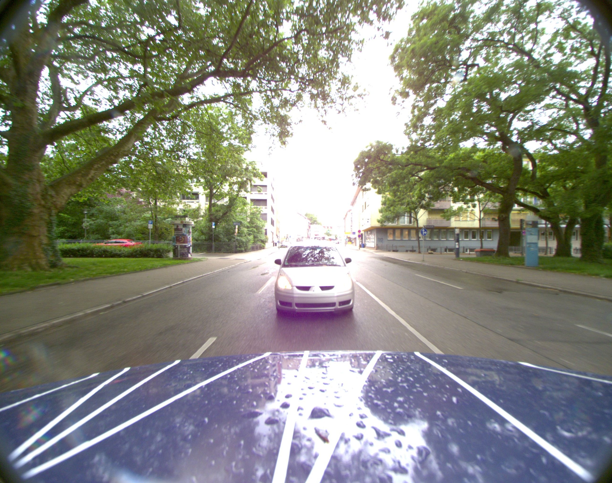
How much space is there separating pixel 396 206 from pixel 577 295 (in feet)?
60.4

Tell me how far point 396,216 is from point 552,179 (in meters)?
14.8

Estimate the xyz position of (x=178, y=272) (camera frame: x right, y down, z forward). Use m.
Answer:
(-6.64, 1.45, 11.11)

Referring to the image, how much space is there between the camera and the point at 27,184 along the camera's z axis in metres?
7.42

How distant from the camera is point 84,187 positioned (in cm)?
928

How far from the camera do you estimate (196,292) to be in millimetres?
7418

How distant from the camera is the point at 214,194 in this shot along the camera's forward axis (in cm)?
2610

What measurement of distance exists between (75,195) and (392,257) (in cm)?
2211

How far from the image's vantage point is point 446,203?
3391cm

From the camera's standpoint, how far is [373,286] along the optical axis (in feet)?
24.8

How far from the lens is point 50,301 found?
5.68 metres

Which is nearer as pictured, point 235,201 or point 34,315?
point 34,315

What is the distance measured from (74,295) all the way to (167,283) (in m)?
2.50

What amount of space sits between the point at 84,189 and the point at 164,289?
6519 mm

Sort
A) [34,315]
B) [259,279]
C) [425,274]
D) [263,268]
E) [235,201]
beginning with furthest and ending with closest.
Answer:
[235,201] → [263,268] → [425,274] → [259,279] → [34,315]

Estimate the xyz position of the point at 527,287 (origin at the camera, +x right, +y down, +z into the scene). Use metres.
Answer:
(8.16, 1.62, 7.94)

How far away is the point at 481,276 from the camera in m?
10.2

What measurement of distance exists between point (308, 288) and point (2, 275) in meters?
10.2

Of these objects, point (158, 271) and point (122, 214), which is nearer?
point (158, 271)

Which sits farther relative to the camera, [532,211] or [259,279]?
[532,211]

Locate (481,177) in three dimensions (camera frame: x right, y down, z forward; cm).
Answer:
(1415, -538, 1746)

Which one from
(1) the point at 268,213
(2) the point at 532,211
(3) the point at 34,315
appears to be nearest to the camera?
(3) the point at 34,315

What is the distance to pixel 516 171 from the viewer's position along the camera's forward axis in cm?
1459
